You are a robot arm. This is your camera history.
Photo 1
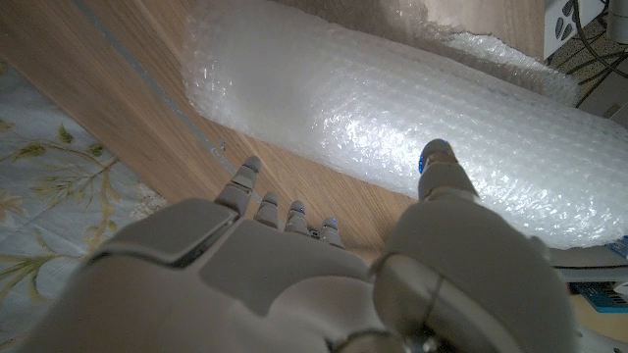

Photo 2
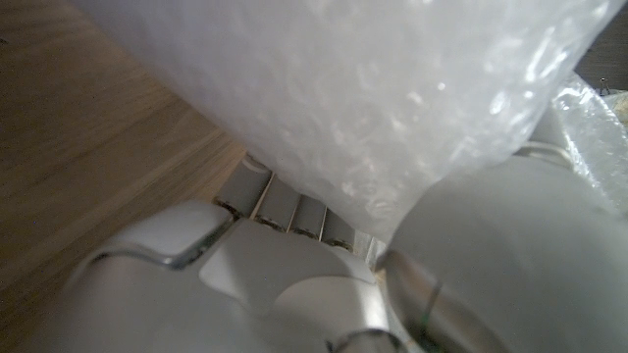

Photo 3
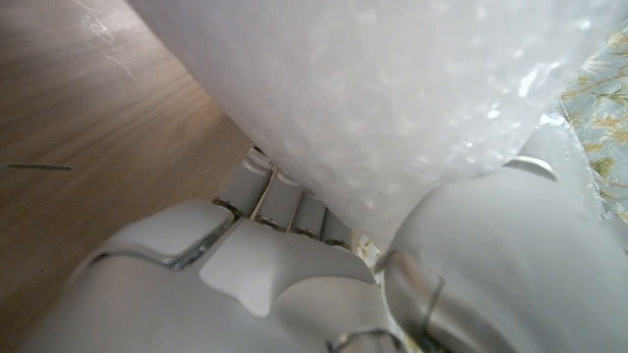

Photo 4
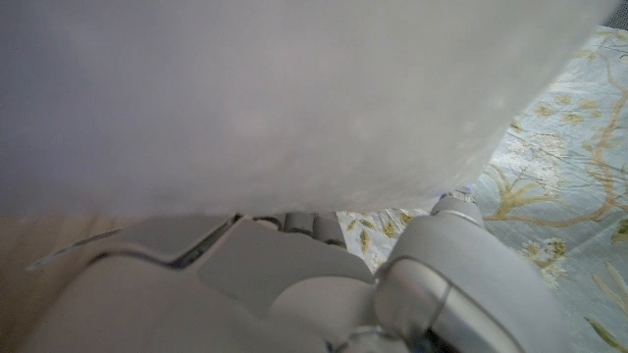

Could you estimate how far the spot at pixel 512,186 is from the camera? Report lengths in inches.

16.9 in

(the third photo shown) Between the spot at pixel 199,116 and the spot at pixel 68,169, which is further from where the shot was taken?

The spot at pixel 199,116

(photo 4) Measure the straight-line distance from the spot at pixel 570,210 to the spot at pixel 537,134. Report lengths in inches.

6.7 in

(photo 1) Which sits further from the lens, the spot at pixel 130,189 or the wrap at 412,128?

The spot at pixel 130,189

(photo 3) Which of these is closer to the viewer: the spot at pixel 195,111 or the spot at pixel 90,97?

The spot at pixel 90,97

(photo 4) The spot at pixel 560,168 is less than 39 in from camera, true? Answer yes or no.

Yes

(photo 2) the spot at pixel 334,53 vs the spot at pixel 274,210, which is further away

The spot at pixel 274,210

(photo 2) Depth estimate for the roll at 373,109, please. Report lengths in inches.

2.5 in

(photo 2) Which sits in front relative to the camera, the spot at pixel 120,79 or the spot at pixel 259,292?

The spot at pixel 259,292

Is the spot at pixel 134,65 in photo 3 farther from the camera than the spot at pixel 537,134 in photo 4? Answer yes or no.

No

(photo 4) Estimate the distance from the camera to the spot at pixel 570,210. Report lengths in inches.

14.9 in

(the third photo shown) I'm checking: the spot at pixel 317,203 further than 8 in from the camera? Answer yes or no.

No

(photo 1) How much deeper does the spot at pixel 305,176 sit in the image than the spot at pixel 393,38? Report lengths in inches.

6.4 in

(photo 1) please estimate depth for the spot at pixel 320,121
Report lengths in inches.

7.4 in

